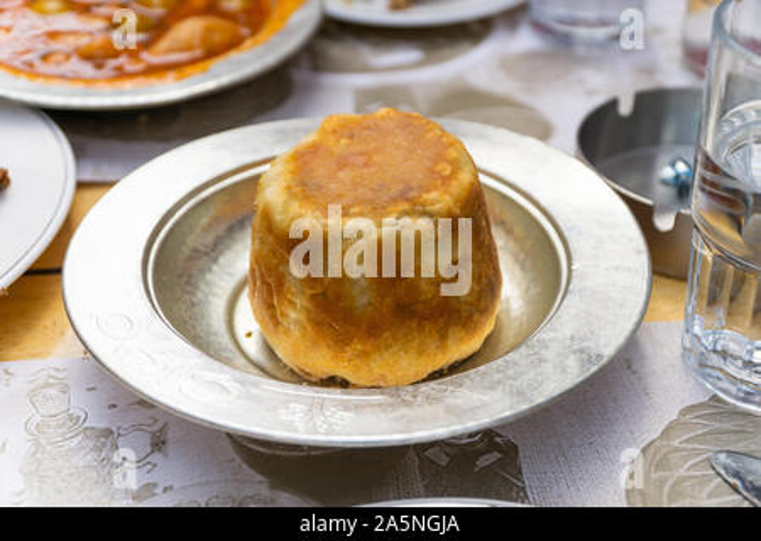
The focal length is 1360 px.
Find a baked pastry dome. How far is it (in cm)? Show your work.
Location: (381, 298)
Opposite edges: (371, 386), (377, 112)
Span in the image = sqrt((377 - 371)**2 + (386 - 112)**2) = 274 px
Physical span ~ 10.0 cm
Distance = focal length * physical span / span in the image = 1360 * 10.0 / 274 = 49.6 cm
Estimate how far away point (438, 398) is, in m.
0.46
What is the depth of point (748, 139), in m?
0.49
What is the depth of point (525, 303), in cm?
53.9
